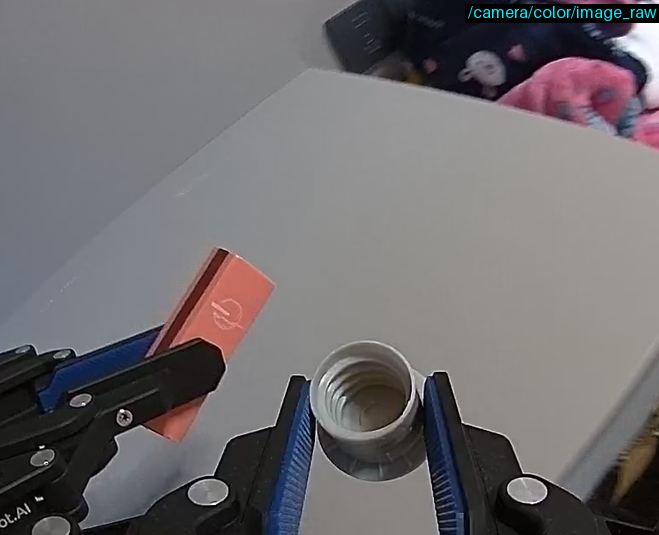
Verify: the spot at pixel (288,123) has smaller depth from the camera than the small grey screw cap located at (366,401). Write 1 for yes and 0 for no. 0
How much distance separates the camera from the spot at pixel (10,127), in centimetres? 44.0
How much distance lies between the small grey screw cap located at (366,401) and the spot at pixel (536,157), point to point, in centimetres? 25.5
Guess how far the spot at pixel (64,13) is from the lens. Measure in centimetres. 42.3
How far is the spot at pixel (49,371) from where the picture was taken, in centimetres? 16.7
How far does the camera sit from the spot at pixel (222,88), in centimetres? 55.5
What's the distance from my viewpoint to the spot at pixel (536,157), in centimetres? 32.6
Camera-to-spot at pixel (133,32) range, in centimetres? 47.1
